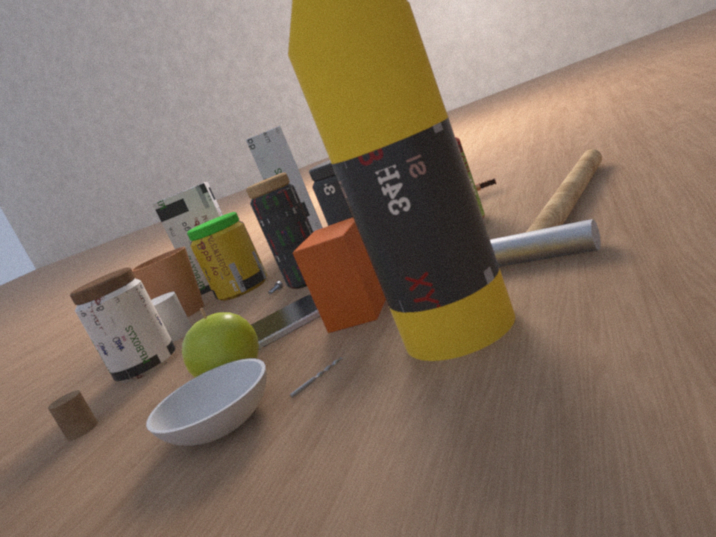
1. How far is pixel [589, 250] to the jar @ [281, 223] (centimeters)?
Around 38.0 centimetres.
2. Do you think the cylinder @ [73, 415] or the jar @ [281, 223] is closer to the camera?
The cylinder.
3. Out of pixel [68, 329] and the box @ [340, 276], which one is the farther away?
Pixel [68, 329].
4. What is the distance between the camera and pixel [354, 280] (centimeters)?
Around 50.9 centimetres.
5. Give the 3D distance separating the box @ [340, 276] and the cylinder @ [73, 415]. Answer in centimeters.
Around 28.8 centimetres.
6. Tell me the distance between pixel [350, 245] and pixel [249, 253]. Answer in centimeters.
Around 36.1 centimetres.
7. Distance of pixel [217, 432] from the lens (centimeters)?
Around 39.3 centimetres.
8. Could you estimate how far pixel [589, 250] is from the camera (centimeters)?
Around 47.1 centimetres.
